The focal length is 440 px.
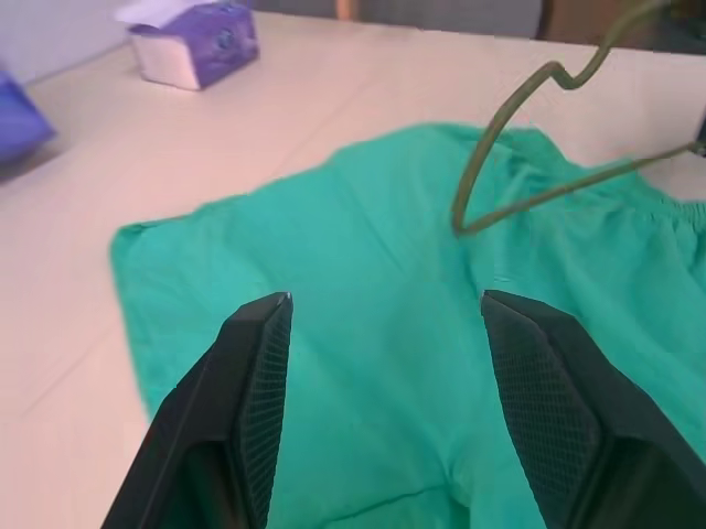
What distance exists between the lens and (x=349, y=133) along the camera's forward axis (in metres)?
0.416

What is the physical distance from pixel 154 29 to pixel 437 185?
395 mm

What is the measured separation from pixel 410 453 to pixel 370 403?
0.028 meters

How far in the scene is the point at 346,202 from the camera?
31.6cm

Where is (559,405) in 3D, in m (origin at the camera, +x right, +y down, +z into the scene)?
(0.032, 0.021, 0.067)

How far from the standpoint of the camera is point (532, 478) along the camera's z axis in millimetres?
78

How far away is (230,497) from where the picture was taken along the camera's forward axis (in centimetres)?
6.3

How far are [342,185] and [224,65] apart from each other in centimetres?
31.0

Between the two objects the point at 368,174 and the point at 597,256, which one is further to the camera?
the point at 368,174

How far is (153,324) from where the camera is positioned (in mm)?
248

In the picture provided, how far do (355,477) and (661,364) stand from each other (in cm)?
14.5

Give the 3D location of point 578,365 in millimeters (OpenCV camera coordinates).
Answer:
(35, 15, 67)

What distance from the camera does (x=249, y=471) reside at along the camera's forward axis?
0.065 meters

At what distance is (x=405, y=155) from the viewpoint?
339 millimetres

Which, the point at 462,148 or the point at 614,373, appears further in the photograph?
the point at 462,148

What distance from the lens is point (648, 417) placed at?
0.199 ft

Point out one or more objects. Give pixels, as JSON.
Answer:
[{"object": "thin olive wire hanger", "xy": [471, 166]}]
